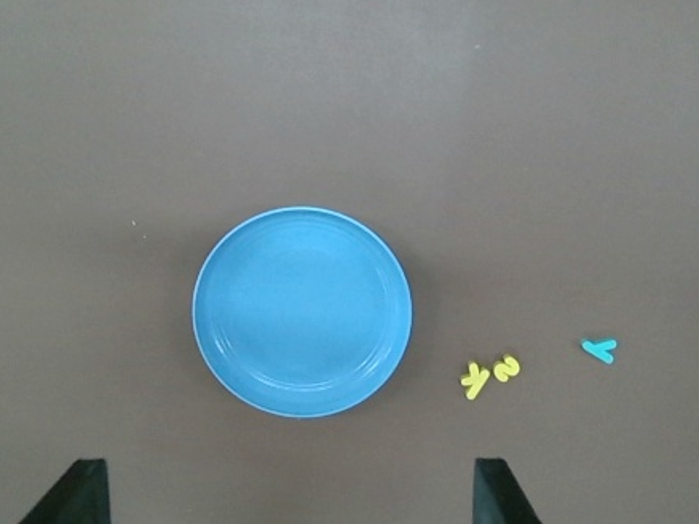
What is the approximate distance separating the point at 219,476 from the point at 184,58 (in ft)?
1.32

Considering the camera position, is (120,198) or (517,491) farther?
(120,198)

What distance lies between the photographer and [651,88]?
549mm

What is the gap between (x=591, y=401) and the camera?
614 millimetres

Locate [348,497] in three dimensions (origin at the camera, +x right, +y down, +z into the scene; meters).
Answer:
(-0.001, 0.236, 0.628)

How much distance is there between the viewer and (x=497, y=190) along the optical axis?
0.56 meters

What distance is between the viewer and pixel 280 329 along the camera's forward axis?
0.58 metres

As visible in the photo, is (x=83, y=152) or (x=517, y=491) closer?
(x=517, y=491)

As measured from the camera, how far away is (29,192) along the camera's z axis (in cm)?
55.0

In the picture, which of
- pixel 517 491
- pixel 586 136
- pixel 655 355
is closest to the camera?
pixel 517 491

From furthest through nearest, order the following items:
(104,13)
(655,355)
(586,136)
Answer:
(655,355) > (586,136) > (104,13)

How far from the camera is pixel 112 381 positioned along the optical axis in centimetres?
59.2

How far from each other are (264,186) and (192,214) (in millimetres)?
71

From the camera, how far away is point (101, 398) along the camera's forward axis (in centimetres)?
59.6

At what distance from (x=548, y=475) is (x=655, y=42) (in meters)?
0.42

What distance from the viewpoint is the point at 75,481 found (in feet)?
0.44

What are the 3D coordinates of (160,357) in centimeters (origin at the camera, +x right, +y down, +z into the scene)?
(-18.1, 9.0, 58.8)

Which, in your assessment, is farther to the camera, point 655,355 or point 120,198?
point 655,355

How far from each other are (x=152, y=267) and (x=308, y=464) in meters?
0.25

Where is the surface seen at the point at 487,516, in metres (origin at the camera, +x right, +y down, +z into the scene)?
(0.030, 0.056, 0.140)

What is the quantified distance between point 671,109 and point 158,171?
463 mm

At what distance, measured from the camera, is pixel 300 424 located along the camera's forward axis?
0.61m

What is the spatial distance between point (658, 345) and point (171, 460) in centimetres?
48.7
